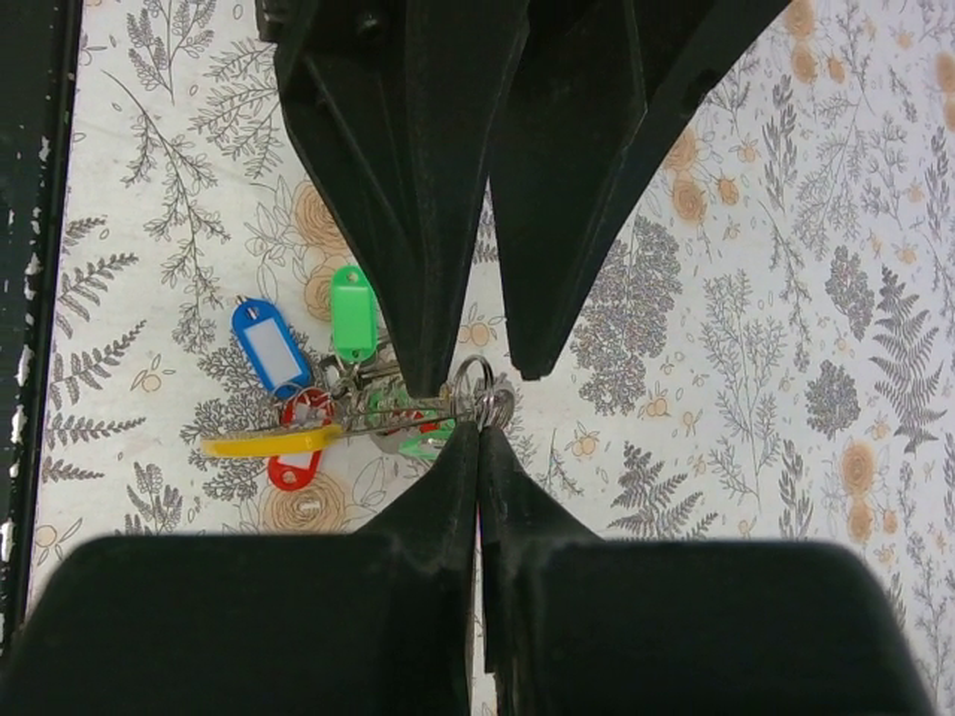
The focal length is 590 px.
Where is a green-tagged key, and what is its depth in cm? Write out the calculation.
Position in the image: (352, 297)
Opposite edges: (350, 265), (357, 361)
Size in pixels = sqrt((357 - 350)**2 + (361 - 265)**2) = 96 px
Real size ~ 4.8 cm
Distance from the camera = focal length * real size / size in pixels = 590 * 4.8 / 96 = 29.5 cm
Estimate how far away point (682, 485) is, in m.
0.375
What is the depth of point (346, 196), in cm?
14.2
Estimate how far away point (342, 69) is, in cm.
12.1
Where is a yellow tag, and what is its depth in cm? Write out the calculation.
Position in the image: (284, 440)
Opposite edges: (202, 450), (340, 434)
Size in pixels = sqrt((340 - 202)**2 + (450 - 434)**2) = 139 px
Real size ~ 6.1 cm
Distance from the camera = focal length * real size / size in pixels = 590 * 6.1 / 139 = 25.9 cm
